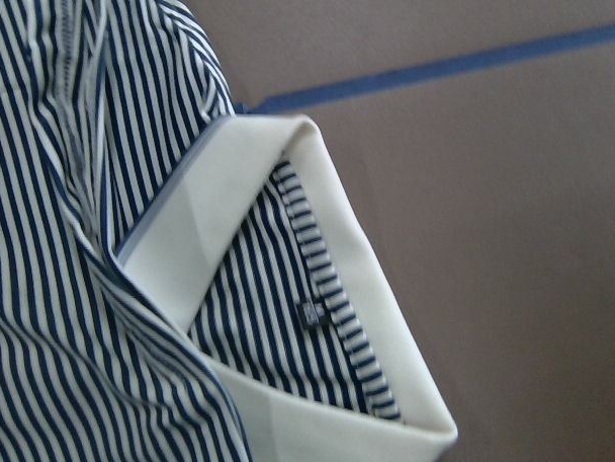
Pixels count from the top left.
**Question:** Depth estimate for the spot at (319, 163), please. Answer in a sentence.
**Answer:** In this image, the depth of the spot at (319, 163) is roughly 8.5 inches.

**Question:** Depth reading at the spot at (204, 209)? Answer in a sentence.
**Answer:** The z-distance from the camera to the spot at (204, 209) is 8.4 inches.

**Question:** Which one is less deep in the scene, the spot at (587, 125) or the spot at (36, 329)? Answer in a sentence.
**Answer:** Measured from the camera, the closer of the spot at (587, 125) and the spot at (36, 329) is the spot at (36, 329).

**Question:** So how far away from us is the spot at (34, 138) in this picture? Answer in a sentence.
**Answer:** The spot at (34, 138) appears at a camera distance of 8.7 inches.

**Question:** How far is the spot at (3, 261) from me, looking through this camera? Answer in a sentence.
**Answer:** The range from the camera to the spot at (3, 261) is 8.4 inches.

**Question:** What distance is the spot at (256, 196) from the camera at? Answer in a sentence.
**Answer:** The distance between the camera and the spot at (256, 196) comes out to 8.5 inches.

